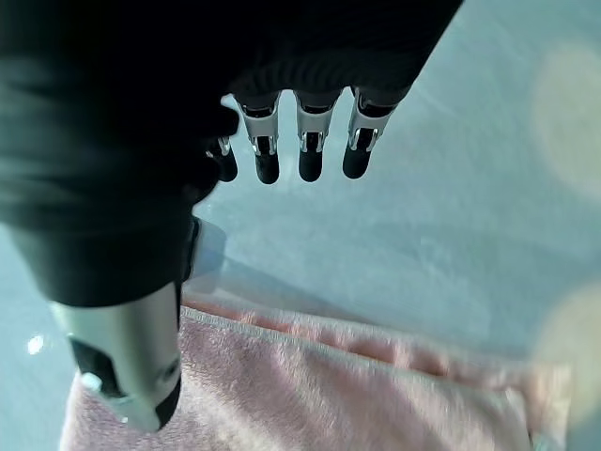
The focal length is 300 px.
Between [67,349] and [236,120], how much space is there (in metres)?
0.29

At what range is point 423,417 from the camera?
0.24 metres

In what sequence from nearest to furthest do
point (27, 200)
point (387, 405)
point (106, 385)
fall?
point (27, 200) → point (106, 385) → point (387, 405)

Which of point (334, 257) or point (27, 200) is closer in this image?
point (27, 200)

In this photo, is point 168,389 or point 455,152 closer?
point 168,389

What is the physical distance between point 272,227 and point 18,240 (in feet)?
0.66

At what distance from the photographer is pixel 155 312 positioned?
0.238 feet

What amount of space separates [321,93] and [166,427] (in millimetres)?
273

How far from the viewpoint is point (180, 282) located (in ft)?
0.26

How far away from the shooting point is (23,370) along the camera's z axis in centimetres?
26.7

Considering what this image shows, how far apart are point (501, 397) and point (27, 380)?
0.41 m

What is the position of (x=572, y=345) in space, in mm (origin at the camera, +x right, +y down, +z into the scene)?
(234, 86, 239)

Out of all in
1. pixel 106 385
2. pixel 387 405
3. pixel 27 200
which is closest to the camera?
pixel 27 200

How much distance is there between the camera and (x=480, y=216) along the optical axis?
0.810 feet

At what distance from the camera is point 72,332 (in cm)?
7.1

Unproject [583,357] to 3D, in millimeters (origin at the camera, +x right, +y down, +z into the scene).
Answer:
(244, 96, 238)

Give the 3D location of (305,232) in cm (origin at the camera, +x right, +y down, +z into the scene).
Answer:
(1.7, -0.6, 25.4)

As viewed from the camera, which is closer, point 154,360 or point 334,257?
point 154,360

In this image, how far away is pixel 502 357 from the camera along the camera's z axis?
0.24m

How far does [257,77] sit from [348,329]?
0.22 metres

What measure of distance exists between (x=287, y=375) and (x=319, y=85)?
225 mm

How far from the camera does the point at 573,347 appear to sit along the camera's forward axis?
0.783 ft

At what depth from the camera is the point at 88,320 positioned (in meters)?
0.07
